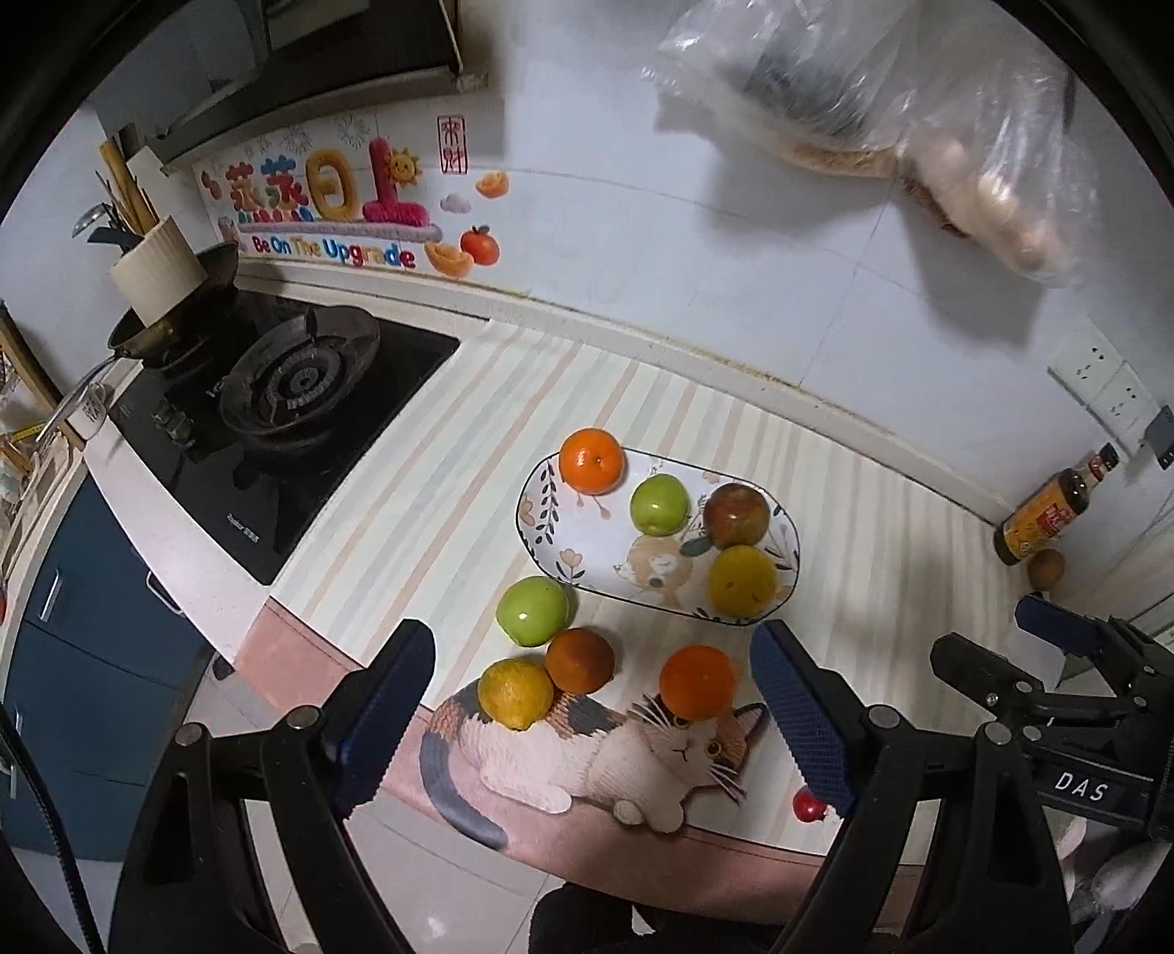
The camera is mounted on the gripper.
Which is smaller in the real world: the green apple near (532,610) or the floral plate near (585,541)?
The green apple
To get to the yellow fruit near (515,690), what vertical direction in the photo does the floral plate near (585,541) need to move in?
Down
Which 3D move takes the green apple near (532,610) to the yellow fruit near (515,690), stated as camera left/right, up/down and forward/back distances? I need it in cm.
1.0cm left / 5.3cm down / 3.7cm back
